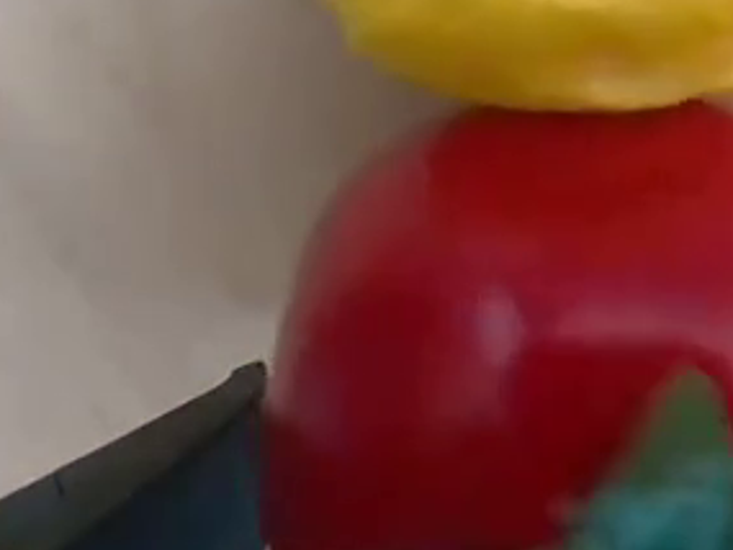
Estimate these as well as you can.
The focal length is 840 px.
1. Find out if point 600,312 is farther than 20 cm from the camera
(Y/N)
N
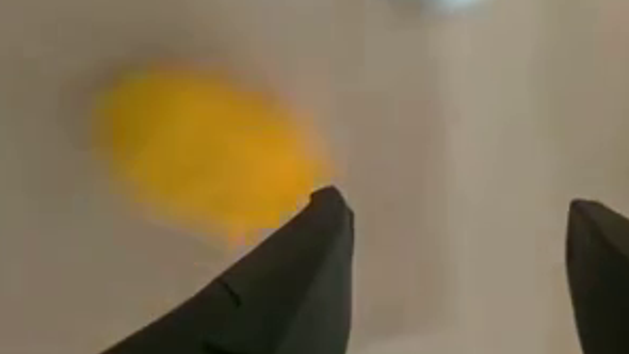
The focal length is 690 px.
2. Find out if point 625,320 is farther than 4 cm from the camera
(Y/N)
Y
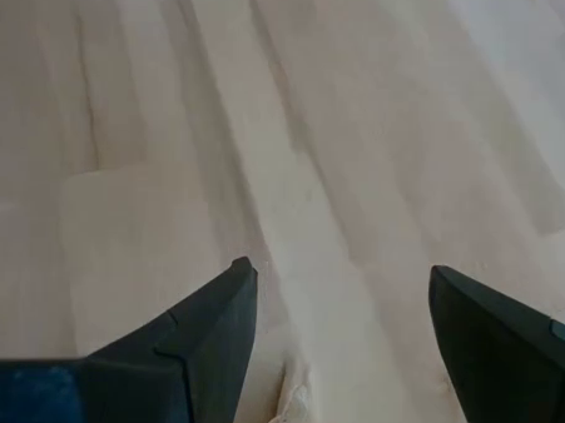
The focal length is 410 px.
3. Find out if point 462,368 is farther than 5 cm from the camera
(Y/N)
Y
